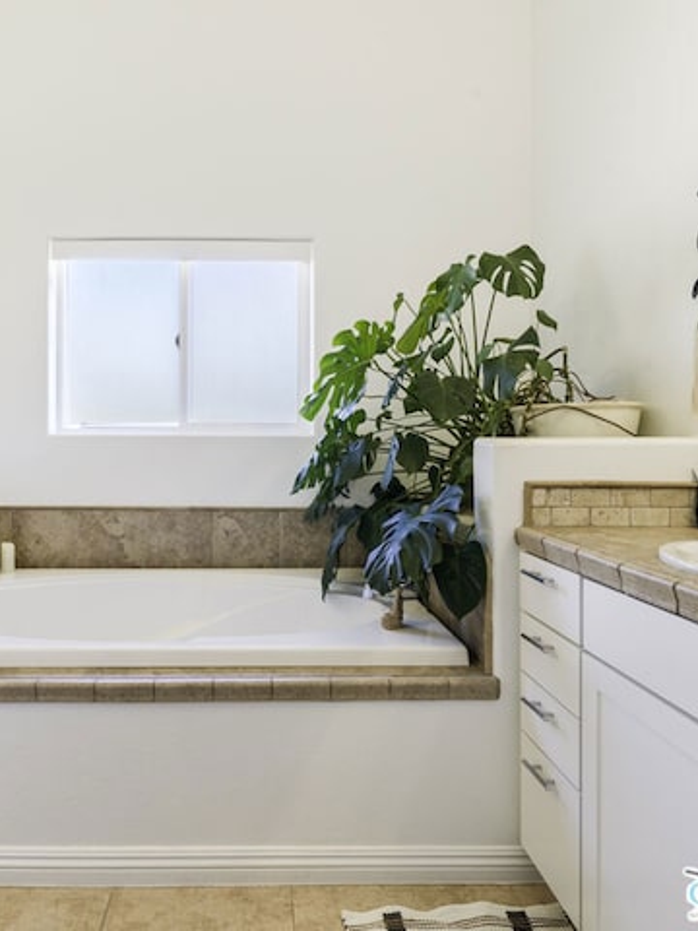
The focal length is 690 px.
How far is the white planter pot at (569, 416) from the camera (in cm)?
185.1
